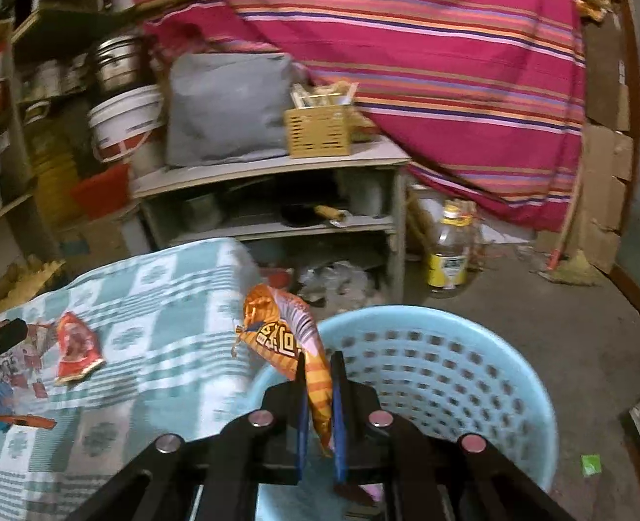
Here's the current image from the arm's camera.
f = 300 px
how far away is pixel <236, 273> from the camera in this shot

About 43.0 cm

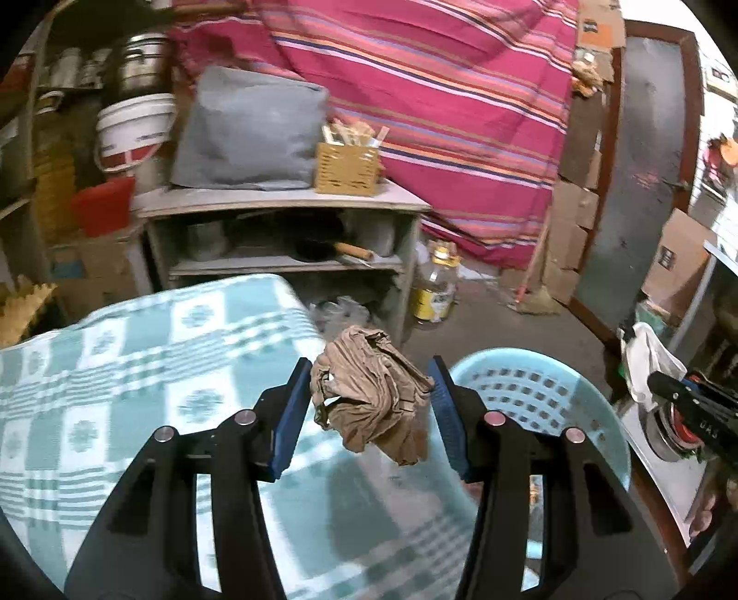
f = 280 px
how far away is pixel <241, 160> from the camera in this shot

About 64.0 cm

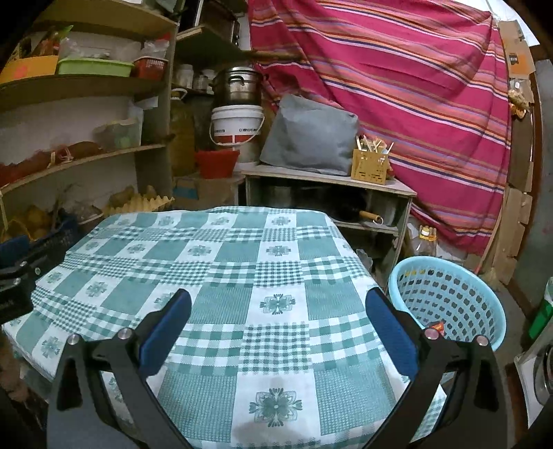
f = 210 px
how far away is pixel <215, 330> from the camera in this shot

About 23.1 cm

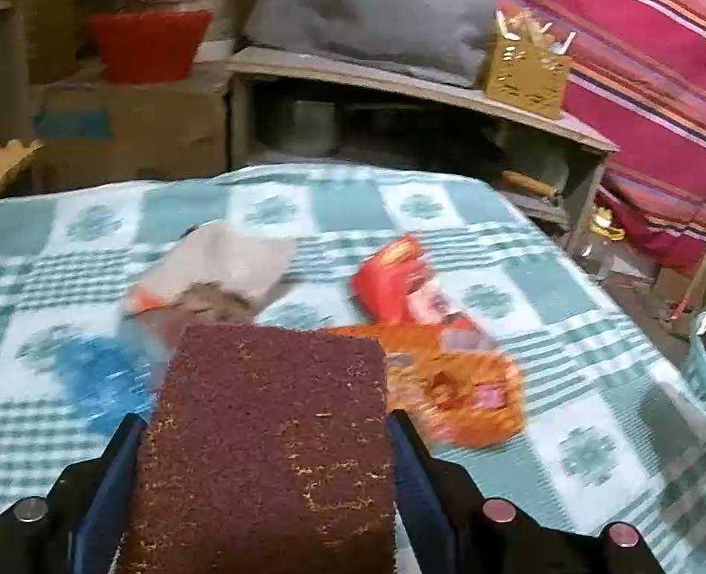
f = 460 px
how far away is pixel <235, 540> from the camera in this shot

About 8.2 cm

